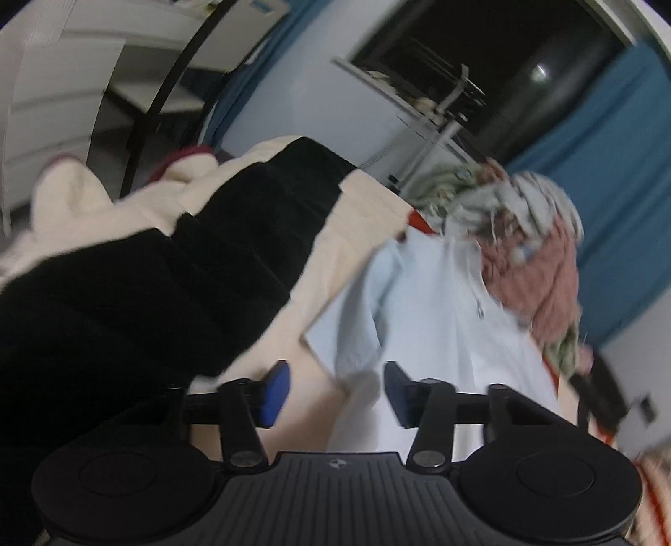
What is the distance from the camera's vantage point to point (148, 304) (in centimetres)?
12.8

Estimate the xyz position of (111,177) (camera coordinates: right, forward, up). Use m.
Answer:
(-0.967, 1.008, 0.488)

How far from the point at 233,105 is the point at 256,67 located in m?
0.25

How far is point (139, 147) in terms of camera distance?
2.808 ft

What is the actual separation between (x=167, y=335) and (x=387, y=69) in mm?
1724

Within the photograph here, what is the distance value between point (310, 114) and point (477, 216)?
1.00 m

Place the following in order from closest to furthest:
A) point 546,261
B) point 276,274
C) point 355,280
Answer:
point 276,274, point 355,280, point 546,261

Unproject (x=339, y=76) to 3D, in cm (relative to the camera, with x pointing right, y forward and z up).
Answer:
(0.5, 132.5, 110.1)

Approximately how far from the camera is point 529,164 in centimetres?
124.4

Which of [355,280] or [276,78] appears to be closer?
[355,280]

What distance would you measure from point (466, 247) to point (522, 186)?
85.4 cm

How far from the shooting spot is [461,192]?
1.19 metres

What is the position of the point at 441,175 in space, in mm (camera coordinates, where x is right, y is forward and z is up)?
(459, 1270, 519)

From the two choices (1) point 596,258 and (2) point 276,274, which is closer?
(2) point 276,274

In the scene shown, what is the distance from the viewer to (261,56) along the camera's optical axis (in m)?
1.23

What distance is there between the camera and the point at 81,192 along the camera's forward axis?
0.600ft

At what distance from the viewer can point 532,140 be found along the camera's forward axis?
1.34 m

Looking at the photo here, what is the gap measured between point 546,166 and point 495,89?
503mm

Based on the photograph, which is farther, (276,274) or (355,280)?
(355,280)

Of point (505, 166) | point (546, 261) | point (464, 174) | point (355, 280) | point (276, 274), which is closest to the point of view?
point (276, 274)

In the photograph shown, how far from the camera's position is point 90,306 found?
104mm

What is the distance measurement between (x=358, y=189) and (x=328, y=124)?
4.088 ft

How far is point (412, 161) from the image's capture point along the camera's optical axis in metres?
1.19
